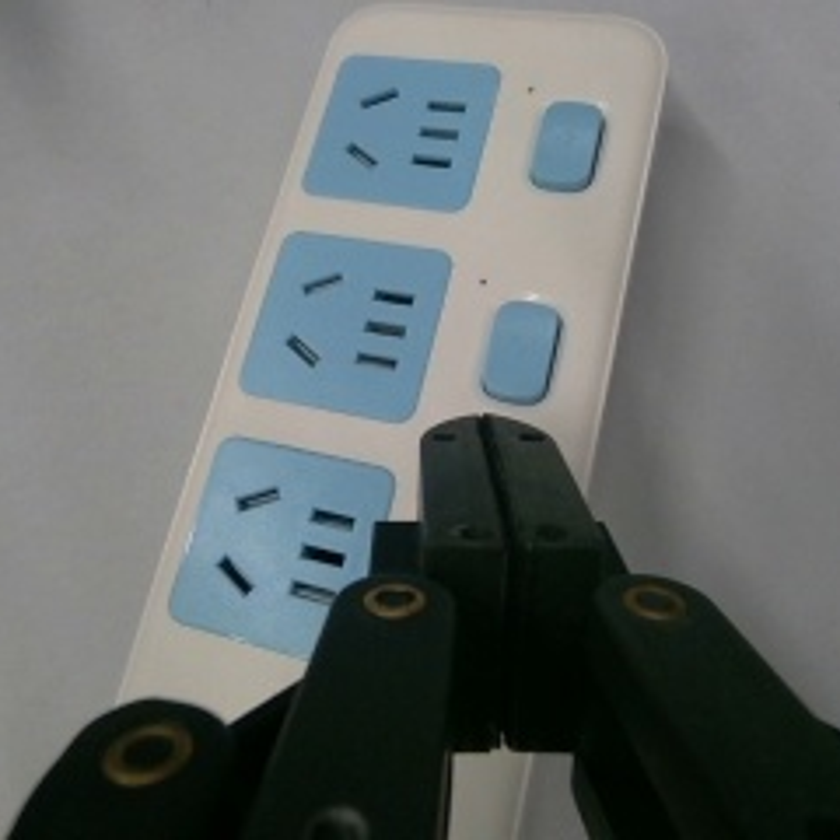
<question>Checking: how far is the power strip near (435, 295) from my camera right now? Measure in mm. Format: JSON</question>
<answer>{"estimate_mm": 139}</answer>
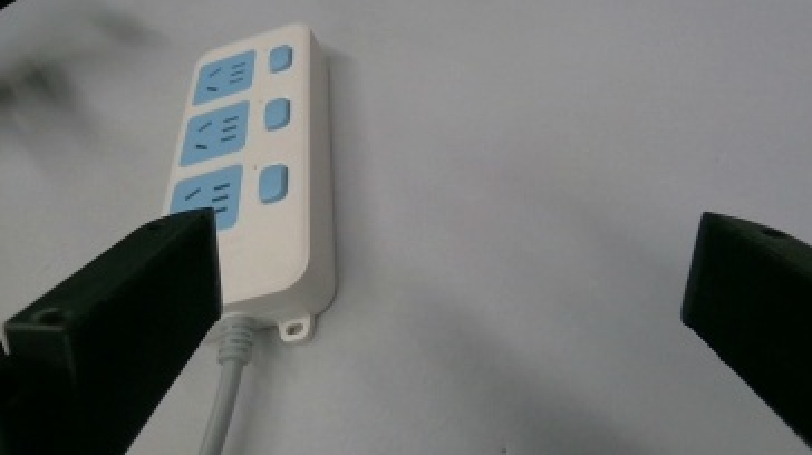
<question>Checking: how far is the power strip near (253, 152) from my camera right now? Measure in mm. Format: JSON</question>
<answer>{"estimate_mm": 219}</answer>
